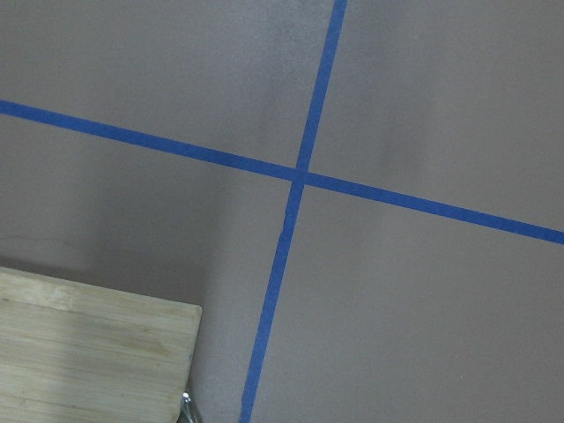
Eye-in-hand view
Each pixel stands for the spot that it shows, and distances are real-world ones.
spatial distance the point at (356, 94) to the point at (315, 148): 2 in.
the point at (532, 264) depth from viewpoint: 13 in.
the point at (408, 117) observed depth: 13 in.
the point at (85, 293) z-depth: 12 in.
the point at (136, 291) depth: 12 in.
